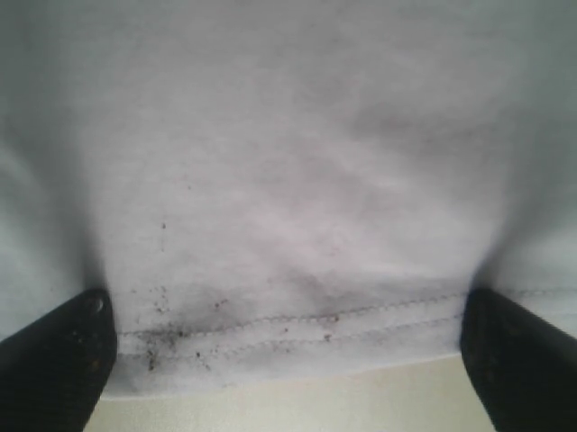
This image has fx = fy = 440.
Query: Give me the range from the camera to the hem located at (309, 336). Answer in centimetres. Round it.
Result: 12cm
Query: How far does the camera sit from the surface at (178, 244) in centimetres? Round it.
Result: 12cm
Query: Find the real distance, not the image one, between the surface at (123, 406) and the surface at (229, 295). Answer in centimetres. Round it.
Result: 5cm
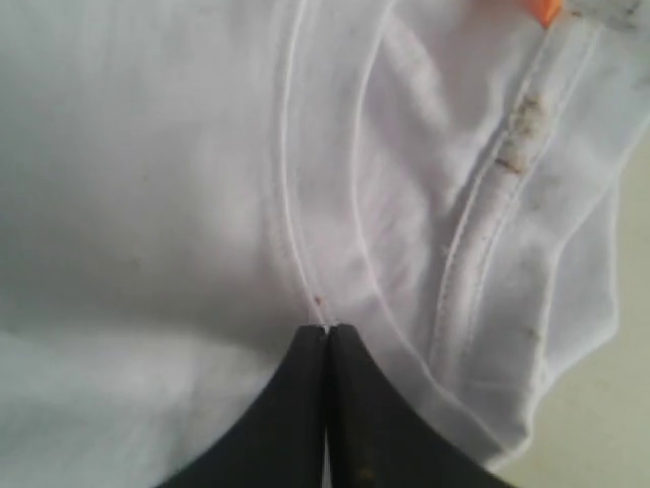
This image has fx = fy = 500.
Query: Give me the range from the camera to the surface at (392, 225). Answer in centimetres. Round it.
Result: 13cm
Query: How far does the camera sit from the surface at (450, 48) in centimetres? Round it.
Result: 12cm
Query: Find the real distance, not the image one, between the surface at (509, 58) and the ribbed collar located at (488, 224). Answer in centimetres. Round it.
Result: 4cm
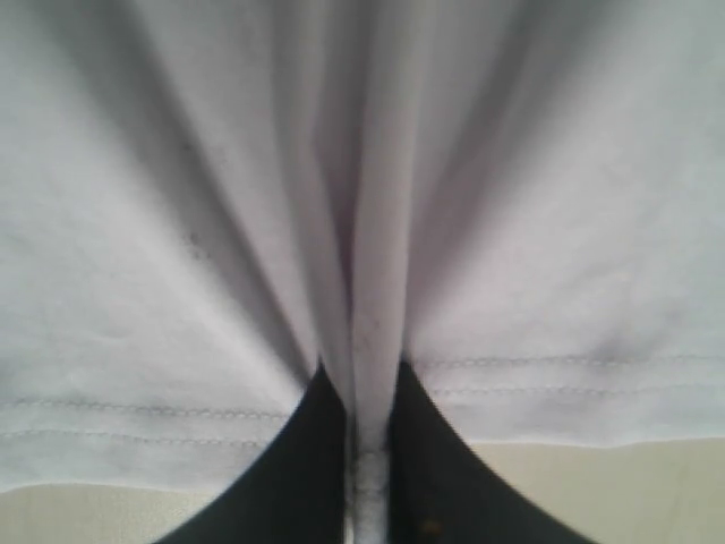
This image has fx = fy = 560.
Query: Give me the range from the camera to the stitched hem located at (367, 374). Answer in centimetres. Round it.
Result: 11cm
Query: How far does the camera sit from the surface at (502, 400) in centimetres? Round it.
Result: 13cm
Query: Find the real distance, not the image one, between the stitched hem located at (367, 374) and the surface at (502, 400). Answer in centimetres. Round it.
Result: 4cm
